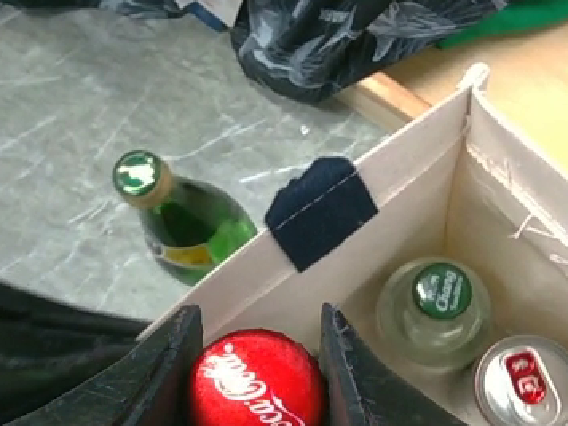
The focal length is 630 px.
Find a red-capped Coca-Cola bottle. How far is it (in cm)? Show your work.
Pixel: (257, 390)
Edge pixels: (190, 422), (323, 422)
Size in pixels = 323 - 190 = 133 px
Real size: about 2.4 cm
Depth = focal length * real size / size in pixels = 630 * 2.4 / 133 = 11.4 cm
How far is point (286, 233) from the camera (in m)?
0.222
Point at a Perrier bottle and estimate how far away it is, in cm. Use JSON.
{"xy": [193, 224], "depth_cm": 36.2}
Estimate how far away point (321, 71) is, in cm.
45.2
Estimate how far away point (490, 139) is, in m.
0.229
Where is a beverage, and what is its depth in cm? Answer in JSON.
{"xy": [434, 315], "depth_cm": 28.8}
